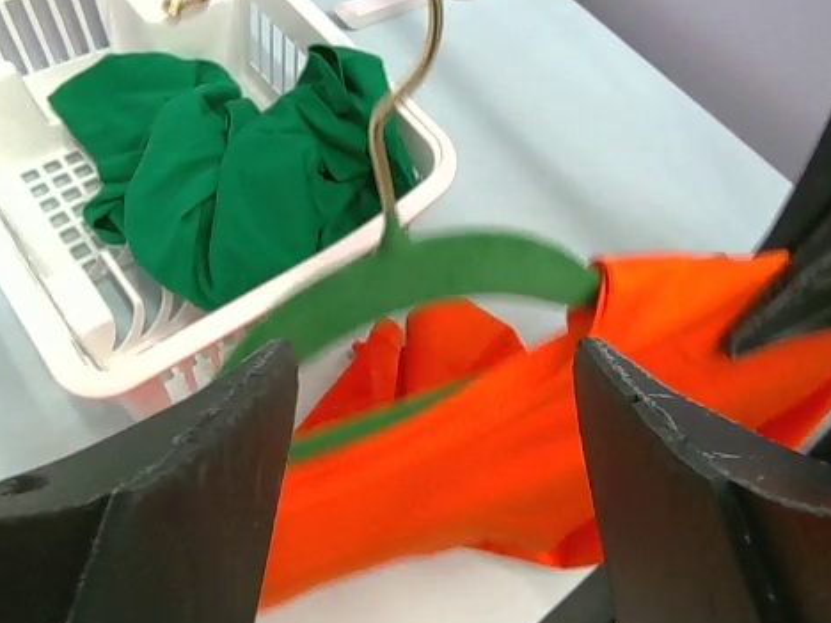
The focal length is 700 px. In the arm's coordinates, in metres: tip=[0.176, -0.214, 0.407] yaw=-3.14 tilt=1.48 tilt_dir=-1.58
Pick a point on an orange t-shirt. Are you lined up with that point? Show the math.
Orange t-shirt: pixel (482, 471)
Spot straight below the gripper: (394, 482)
Gap right in the image ~ 0.031 m
Gap up in the image ~ 0.008 m
Image right, in the arm's axes = (cos(yaw), sin(yaw)) = (cos(-3.14), sin(-3.14)) = (-1.000, -0.002)
Image up, in the arm's axes = (-sin(yaw), cos(yaw)) = (0.002, -1.000)
Move = gap right * image right + gap up * image up = 0.031 * (-1.000, -0.002) + 0.008 * (0.002, -1.000) = (-0.031, -0.008) m
New position = tip + move = (0.176, -0.214) + (-0.031, -0.008) = (0.145, -0.222) m
Distance to move = sqrt((-0.031)**2 + (-0.008)**2) = 0.032 m
Lined up (within 0.02 m)? 0.032 >= 0.02, so no
